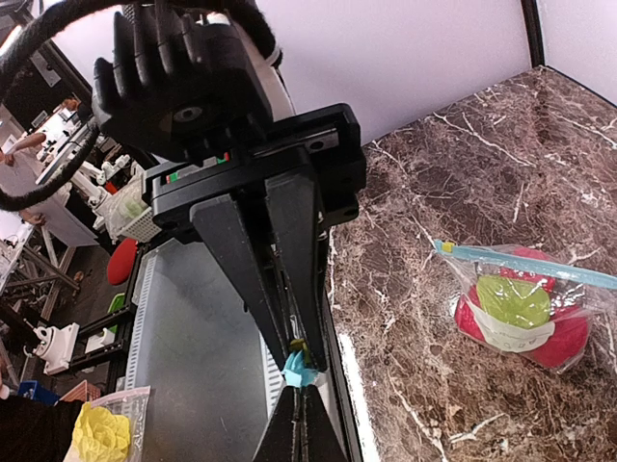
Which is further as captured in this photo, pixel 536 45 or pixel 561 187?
pixel 536 45

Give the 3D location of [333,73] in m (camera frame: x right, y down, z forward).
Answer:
(0.072, -0.337, 0.647)

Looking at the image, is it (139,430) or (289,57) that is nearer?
(139,430)

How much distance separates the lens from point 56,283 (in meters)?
2.834

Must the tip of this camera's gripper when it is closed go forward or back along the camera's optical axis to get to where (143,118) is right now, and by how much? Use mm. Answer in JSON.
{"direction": "back", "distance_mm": 31}

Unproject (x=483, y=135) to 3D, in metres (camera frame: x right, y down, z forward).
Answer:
(0.366, -0.193, 0.569)

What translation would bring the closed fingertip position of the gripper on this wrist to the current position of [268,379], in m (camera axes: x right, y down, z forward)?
(-0.048, 0.175, 0.378)

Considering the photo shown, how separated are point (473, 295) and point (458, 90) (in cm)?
61.8

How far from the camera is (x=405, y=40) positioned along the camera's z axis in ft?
2.012

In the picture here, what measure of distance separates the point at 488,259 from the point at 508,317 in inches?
2.54

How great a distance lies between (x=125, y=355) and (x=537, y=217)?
2.860ft

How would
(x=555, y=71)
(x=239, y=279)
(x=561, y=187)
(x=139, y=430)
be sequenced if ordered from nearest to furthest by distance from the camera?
(x=239, y=279) < (x=561, y=187) < (x=139, y=430) < (x=555, y=71)

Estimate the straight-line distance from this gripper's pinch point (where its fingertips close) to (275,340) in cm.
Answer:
3.2

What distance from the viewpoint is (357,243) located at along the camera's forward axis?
0.562m

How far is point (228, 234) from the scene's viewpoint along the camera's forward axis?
12.4 centimetres

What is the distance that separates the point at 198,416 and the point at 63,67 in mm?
759

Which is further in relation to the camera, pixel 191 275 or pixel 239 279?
pixel 191 275

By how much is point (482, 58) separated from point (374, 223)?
0.527 meters

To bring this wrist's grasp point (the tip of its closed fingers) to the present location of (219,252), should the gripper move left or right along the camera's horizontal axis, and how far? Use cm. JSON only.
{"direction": "left", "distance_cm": 3.1}

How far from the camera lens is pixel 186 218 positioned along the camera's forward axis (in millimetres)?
134

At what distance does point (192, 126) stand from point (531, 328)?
0.304 metres

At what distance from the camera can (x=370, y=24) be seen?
22.99 inches

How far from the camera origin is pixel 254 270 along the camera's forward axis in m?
0.123

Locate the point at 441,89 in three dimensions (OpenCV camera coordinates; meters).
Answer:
(0.342, -0.343, 0.698)

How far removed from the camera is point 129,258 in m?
1.558

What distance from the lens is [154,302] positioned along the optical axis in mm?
739

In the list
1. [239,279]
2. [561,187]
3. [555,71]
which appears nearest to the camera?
[239,279]
